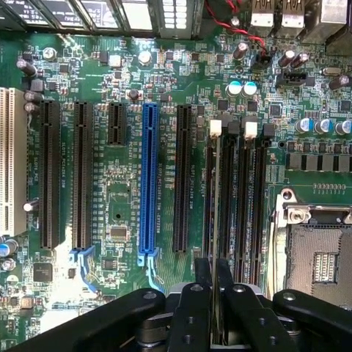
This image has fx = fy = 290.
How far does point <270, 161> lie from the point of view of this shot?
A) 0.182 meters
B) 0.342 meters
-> A
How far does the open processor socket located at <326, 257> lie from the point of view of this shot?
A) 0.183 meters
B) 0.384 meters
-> A
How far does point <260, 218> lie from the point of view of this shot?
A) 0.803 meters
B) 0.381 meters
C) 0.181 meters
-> C
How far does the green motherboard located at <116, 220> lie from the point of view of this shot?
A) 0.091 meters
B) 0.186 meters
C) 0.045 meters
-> B
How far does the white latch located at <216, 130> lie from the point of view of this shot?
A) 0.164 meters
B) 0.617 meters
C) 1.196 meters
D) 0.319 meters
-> A
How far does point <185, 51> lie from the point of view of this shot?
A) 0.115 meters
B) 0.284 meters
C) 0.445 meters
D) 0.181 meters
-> D
